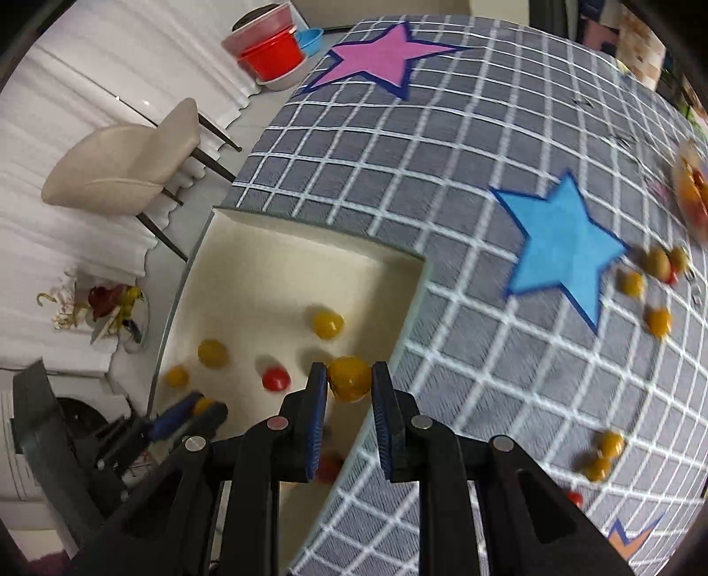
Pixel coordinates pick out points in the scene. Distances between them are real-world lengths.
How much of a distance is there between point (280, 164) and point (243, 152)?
1.143 metres

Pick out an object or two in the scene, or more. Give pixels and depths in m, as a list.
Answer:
- blue star [562,247]: 0.151 m

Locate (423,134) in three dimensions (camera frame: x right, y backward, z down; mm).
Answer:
(68, -206, -151)

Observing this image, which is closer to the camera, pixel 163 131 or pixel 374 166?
pixel 374 166

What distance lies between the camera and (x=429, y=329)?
6.99 inches

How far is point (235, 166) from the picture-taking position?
1123 mm

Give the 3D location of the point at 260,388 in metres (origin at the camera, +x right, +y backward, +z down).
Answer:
(-0.072, -0.209, 0.071)

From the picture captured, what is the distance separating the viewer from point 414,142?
0.208 metres

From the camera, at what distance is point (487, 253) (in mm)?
172

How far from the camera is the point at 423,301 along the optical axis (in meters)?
0.182

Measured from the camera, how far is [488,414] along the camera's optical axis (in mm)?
152

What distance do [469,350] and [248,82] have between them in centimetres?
176.4

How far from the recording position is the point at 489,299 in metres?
0.167

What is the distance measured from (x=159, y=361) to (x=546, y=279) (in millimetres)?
347

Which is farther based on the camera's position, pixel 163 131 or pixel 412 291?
pixel 163 131

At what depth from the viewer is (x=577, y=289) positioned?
14.3cm

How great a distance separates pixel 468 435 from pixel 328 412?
101mm

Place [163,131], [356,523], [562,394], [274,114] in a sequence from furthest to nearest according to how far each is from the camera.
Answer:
[274,114], [163,131], [356,523], [562,394]
